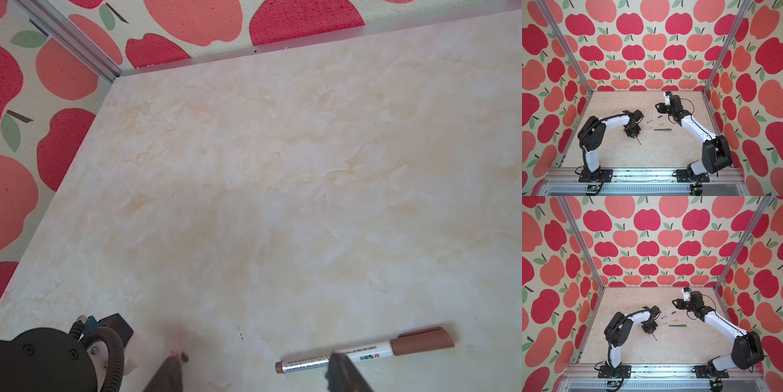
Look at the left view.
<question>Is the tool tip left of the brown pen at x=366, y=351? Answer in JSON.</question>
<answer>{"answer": true}</answer>
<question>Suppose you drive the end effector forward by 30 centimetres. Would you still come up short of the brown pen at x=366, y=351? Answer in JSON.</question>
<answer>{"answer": false}</answer>
